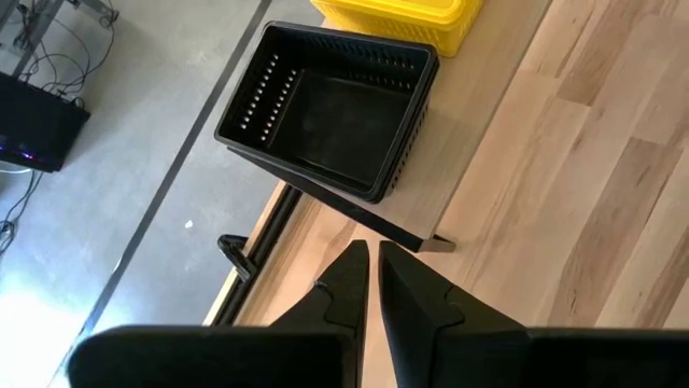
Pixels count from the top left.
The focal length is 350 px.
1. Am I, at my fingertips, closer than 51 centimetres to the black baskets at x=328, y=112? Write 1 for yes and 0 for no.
1
